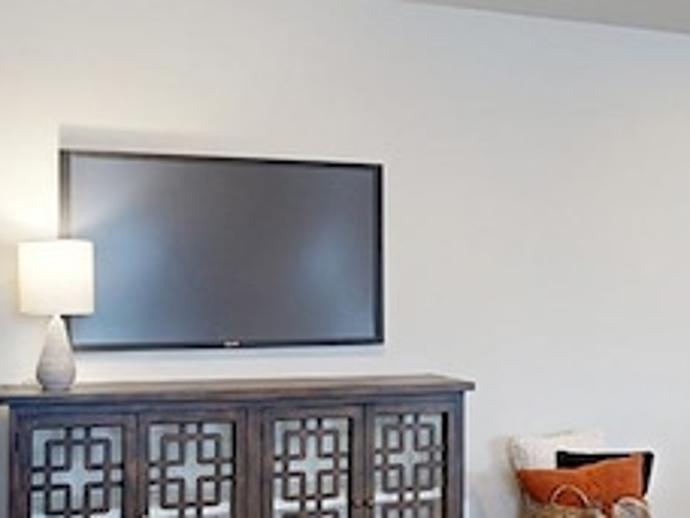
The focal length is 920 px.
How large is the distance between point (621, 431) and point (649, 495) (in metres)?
0.33

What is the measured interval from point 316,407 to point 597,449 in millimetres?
1455

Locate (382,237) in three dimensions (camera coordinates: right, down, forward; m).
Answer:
(0.15, -0.08, 3.85)

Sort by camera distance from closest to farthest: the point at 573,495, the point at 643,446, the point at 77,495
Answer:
1. the point at 77,495
2. the point at 573,495
3. the point at 643,446

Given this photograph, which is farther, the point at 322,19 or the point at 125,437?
the point at 322,19

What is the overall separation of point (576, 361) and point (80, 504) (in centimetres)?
231

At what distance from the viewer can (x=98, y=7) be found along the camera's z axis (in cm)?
346

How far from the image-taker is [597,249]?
4.29 meters

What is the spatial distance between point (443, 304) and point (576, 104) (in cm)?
113

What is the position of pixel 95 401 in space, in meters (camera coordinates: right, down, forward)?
(-0.83, 0.47, 2.97)

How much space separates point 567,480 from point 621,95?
180cm

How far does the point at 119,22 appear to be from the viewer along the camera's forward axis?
11.4 feet

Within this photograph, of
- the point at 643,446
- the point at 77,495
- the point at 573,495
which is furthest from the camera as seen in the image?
the point at 643,446

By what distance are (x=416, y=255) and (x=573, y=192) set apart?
84 cm

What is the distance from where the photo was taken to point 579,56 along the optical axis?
14.1 ft

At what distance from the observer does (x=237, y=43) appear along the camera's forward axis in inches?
144

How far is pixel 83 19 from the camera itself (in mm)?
3436

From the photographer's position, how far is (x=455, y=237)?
401cm

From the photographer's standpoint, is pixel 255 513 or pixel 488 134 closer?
pixel 255 513

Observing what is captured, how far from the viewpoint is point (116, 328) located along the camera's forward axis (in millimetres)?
3371

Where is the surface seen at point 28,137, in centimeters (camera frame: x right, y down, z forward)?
(-118, -45, 335)

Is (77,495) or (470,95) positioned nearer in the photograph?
(77,495)

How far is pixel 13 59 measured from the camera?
334 cm
